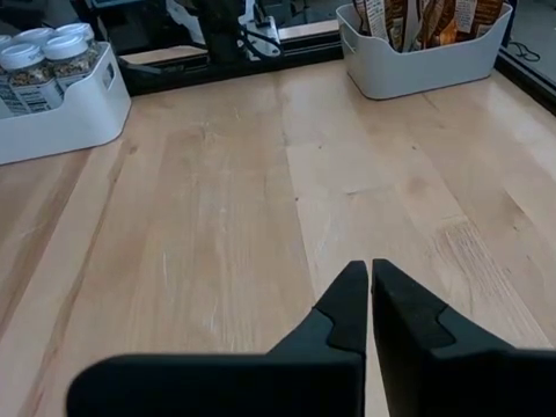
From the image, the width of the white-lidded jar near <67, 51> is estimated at 4.7 centimetres.
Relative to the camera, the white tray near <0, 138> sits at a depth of 41.3 centimetres.
